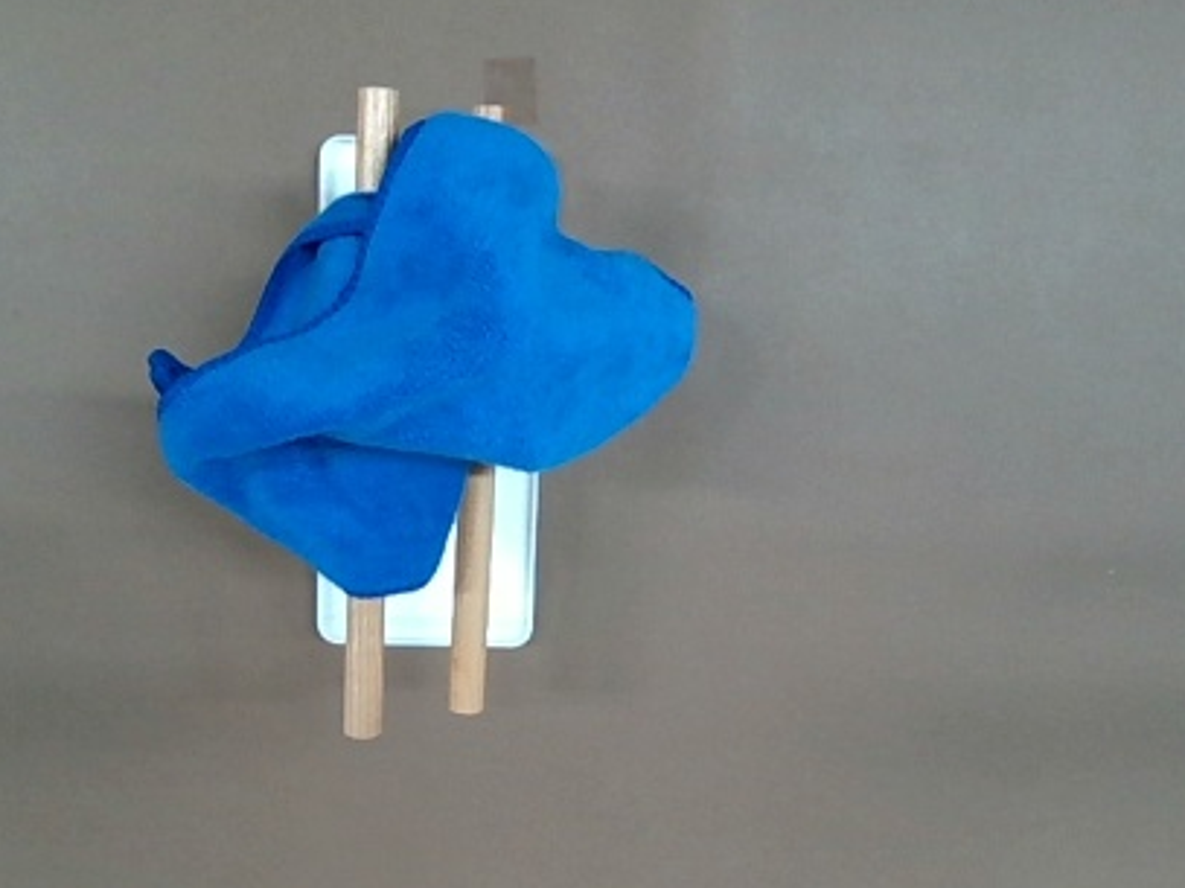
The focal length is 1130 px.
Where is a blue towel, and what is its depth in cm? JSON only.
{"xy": [432, 336], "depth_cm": 35.9}
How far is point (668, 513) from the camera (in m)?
0.560
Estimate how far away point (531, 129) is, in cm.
52.3
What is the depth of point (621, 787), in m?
0.587
